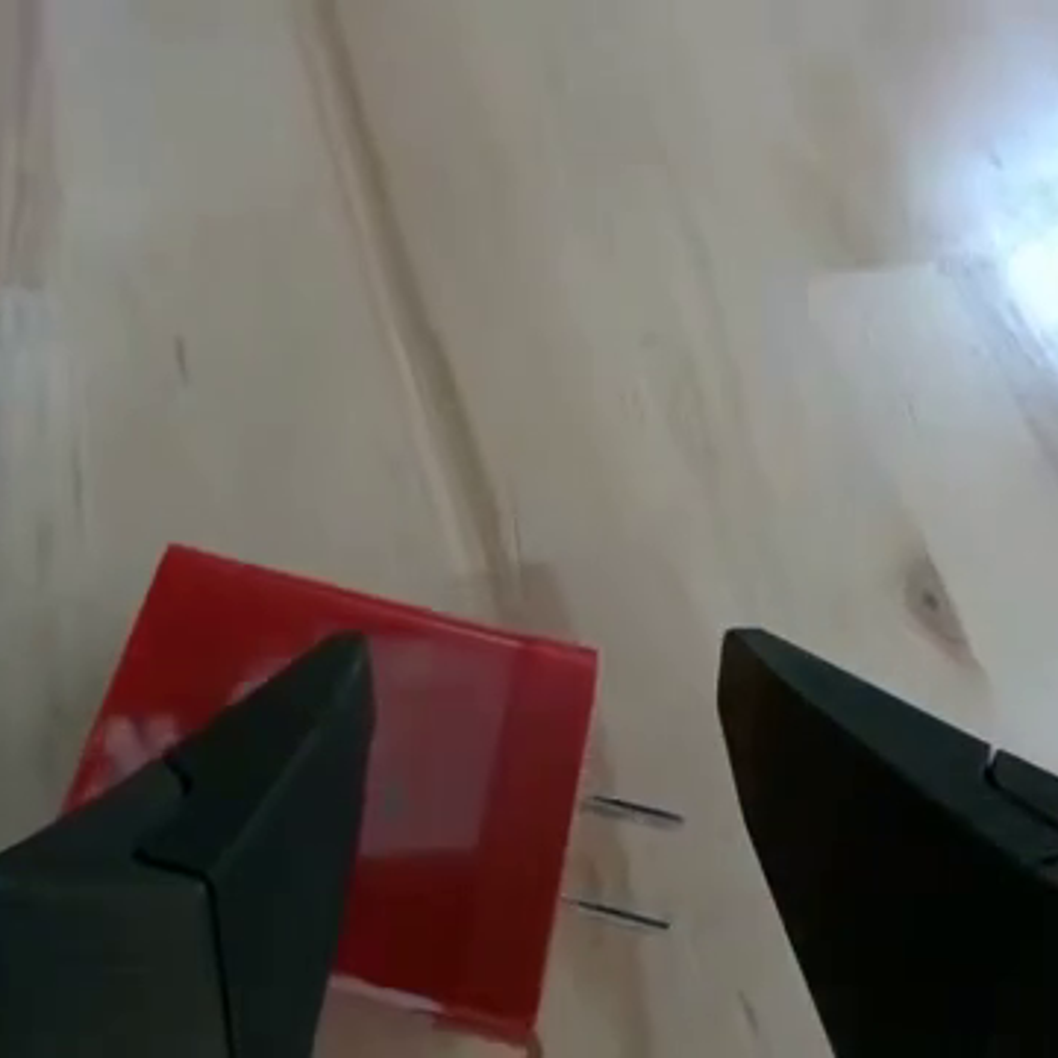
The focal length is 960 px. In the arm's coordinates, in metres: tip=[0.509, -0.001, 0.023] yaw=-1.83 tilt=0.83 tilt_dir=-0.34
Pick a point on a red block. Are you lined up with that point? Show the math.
Red block: at (456, 809)
Spot straight below the gripper: (559, 701)
Offset right in the picture: about -0.012 m
Offset up in the picture: about -0.014 m
Picture right, in the arm's axes = (cos(yaw), sin(yaw)) = (cos(-1.83), sin(-1.83)) = (-0.256, -0.967)
Picture up, in the arm's axes = (-sin(yaw), cos(yaw)) = (0.967, -0.256)
Move = offset right * picture right + offset up * picture up = -0.012 * (-0.256, -0.967) + (-0.014) * (0.967, -0.256) = (-0.010, 0.015) m
New position = tip + move = (0.509, -0.001) + (-0.010, 0.015) = (0.499, 0.014) m
Distance to move = sqrt((-0.010)^2 + 0.015^2) = 0.018 m
Lined up (within 0.02 m)? 0.018 < 0.02, so yes
